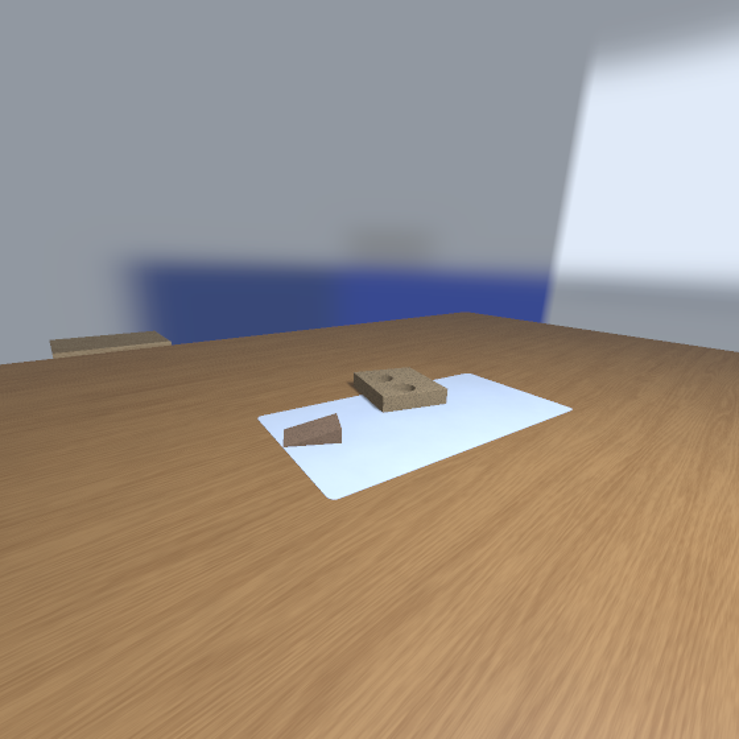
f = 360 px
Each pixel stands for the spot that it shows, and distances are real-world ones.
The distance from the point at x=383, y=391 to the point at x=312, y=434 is 5.7 inches.
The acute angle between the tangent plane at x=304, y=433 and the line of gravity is 75 degrees.
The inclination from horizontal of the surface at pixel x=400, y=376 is 0 degrees.
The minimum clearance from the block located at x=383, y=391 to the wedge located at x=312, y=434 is 3.1 inches.
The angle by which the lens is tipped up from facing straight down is 73 degrees.
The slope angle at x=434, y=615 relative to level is 0 degrees.
